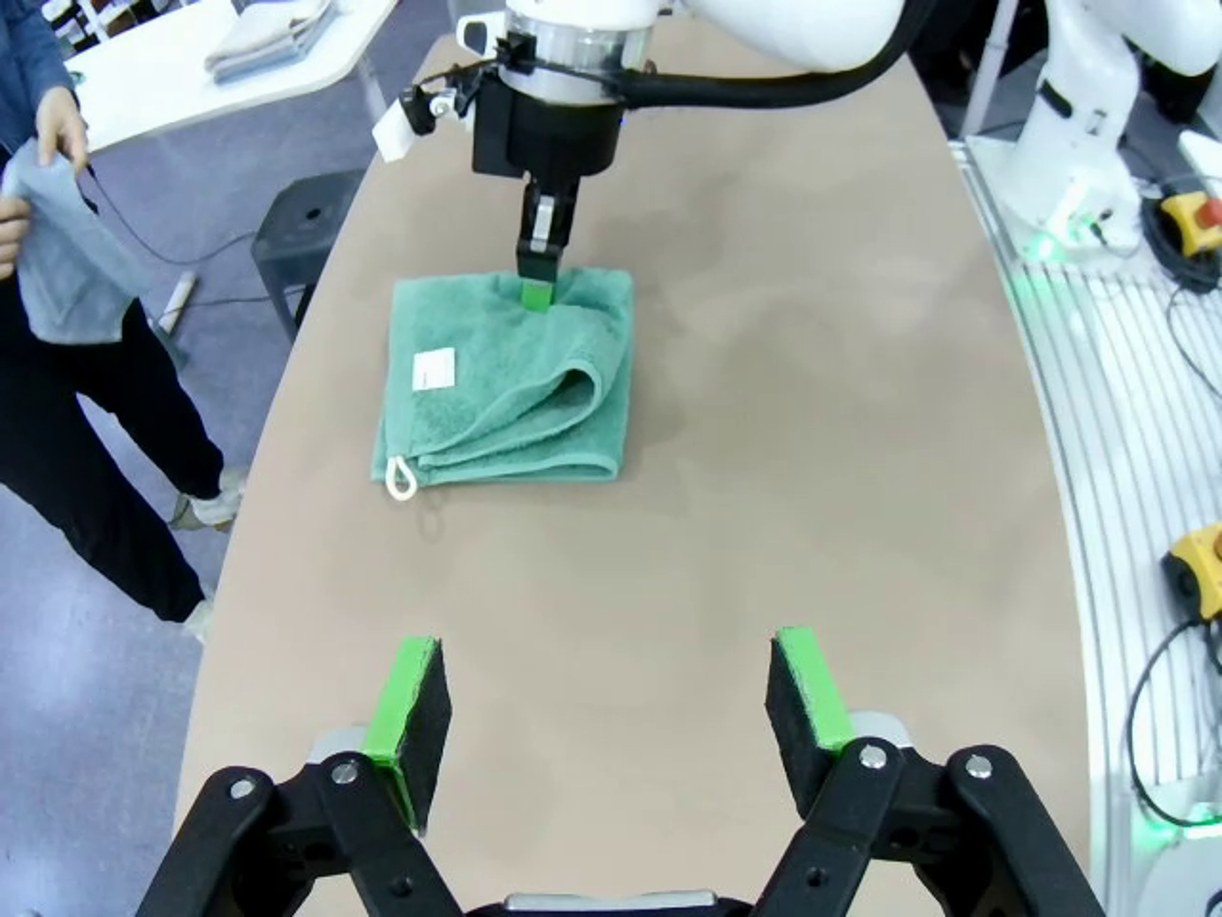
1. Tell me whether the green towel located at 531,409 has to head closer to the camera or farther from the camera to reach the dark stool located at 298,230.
farther
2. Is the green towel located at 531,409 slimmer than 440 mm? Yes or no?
yes
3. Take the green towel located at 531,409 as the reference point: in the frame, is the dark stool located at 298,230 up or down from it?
up
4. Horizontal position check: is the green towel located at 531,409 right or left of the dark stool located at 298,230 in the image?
right
